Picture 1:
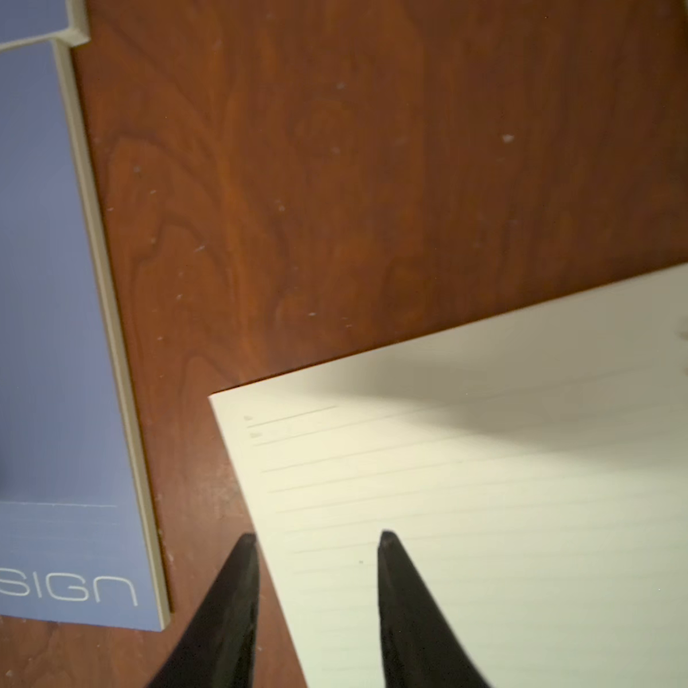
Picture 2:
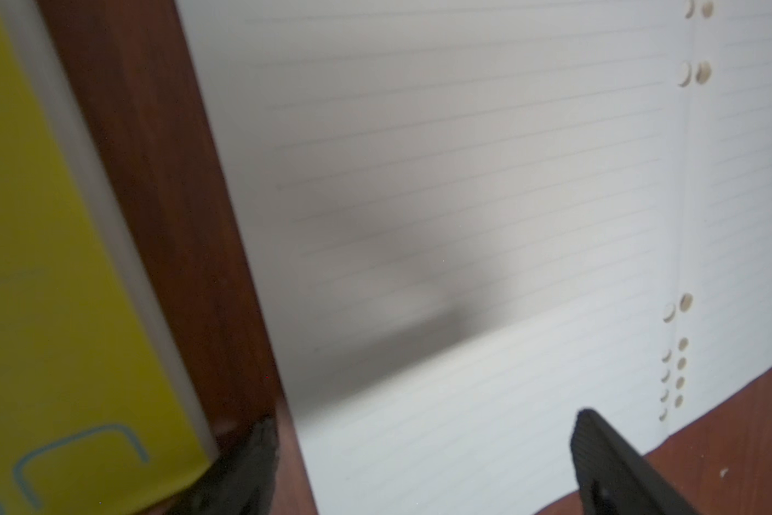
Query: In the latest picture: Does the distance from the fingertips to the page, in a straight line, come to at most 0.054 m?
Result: No.
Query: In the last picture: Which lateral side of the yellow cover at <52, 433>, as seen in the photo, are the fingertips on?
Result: Right.
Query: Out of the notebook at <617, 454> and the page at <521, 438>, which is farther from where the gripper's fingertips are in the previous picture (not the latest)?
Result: The notebook.
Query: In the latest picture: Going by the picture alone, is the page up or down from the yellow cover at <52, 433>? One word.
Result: Up.
